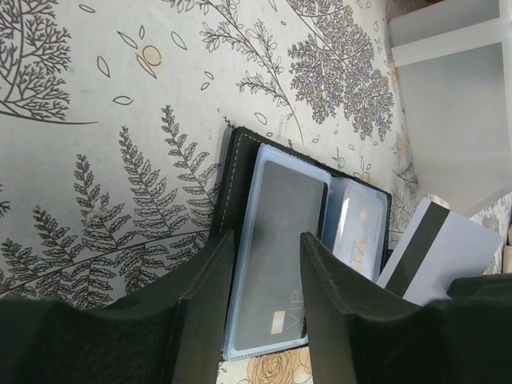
the black card holder at [248, 140] separation from fingertips - 4.5 cm
